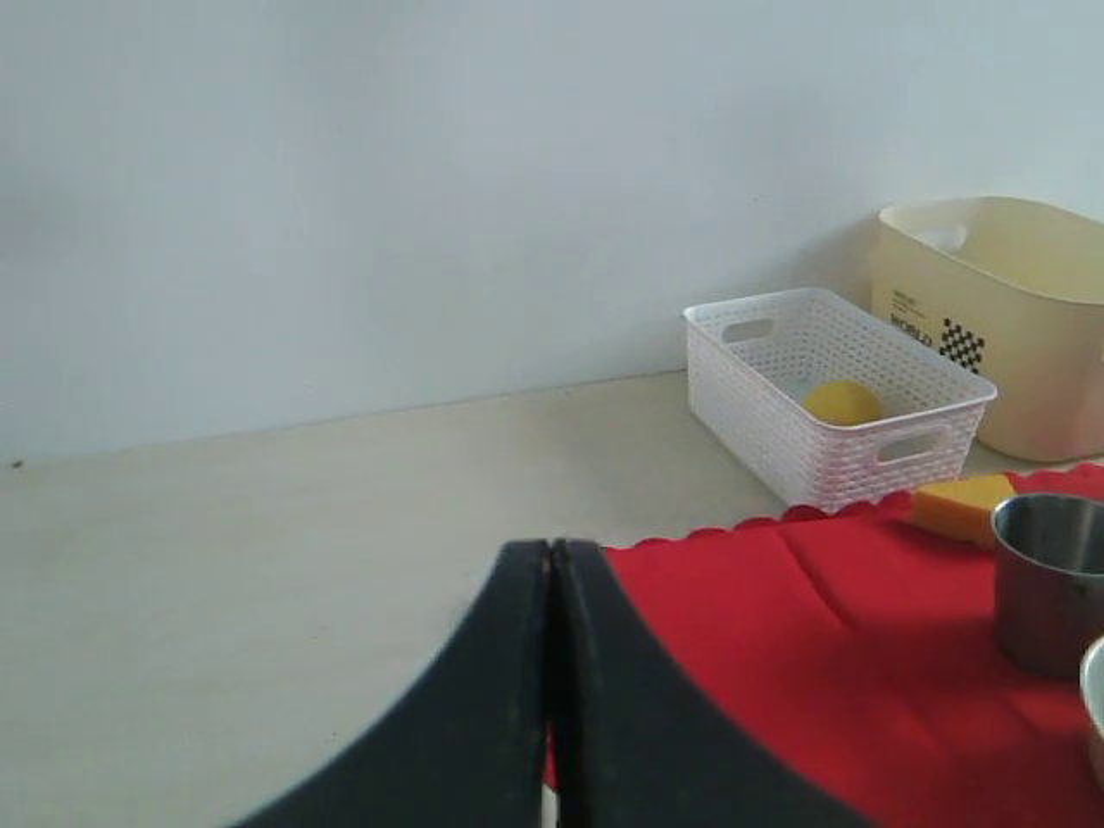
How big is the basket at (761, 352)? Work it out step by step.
True size ≈ 22.4 cm
Opposite edges: (687, 329), (948, 477)
Size in the image = sqrt((948 - 687)^2 + (477 - 329)^2) = 300 px
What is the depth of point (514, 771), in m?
0.07
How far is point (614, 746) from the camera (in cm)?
6.9
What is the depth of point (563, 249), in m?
0.72
